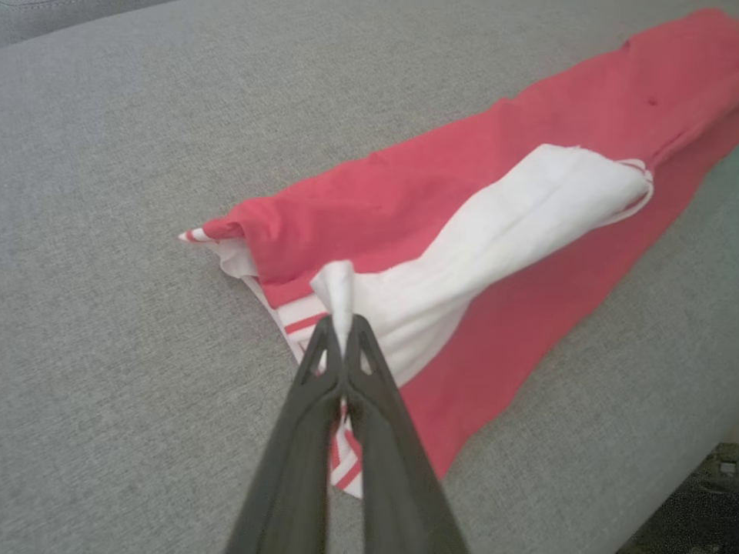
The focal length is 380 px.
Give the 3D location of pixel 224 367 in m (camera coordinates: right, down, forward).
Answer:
(-0.063, 0.039, 0.157)

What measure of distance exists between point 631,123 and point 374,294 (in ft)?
0.736

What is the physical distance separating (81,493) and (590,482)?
8.59 inches

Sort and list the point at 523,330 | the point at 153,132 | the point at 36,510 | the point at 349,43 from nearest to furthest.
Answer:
the point at 36,510
the point at 523,330
the point at 153,132
the point at 349,43

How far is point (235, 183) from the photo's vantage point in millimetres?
202

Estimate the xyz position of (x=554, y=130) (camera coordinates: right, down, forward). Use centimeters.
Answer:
(11.0, -8.7, 23.4)

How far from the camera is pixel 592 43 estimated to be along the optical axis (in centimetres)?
32.2

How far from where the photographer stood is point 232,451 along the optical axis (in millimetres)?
145

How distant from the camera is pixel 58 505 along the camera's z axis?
0.411ft

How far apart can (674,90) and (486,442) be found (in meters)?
0.259

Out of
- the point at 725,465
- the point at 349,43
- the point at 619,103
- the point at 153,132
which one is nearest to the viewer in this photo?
the point at 153,132

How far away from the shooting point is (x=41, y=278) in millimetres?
162

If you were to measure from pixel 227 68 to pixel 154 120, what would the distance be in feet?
0.214

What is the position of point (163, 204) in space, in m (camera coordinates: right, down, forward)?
(-0.107, -0.038, 0.190)

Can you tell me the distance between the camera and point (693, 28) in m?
0.288

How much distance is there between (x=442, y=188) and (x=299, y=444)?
155 mm

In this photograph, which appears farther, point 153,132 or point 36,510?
point 153,132

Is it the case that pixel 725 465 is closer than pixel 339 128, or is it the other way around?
pixel 339 128

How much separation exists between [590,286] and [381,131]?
14.8 centimetres

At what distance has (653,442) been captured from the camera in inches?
7.54

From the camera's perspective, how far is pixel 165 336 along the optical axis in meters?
0.159

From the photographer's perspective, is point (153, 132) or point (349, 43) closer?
point (153, 132)

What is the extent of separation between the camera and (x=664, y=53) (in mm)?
270
